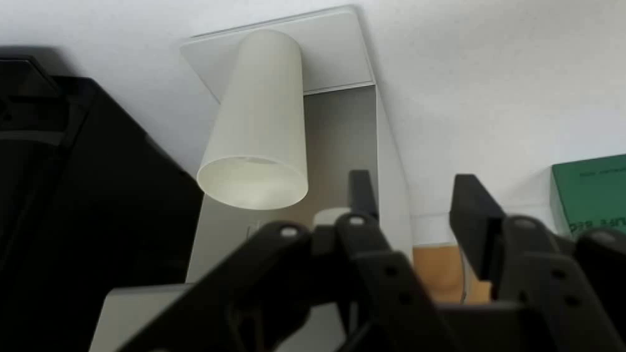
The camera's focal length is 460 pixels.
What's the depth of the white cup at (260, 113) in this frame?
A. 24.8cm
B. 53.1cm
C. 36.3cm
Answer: C
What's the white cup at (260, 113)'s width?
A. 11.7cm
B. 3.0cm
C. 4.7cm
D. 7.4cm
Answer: D
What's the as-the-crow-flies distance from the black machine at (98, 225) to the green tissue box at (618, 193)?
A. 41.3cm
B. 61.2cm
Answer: B
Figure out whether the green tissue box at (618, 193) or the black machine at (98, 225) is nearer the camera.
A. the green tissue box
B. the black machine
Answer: B
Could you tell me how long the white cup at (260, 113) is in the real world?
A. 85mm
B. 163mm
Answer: B
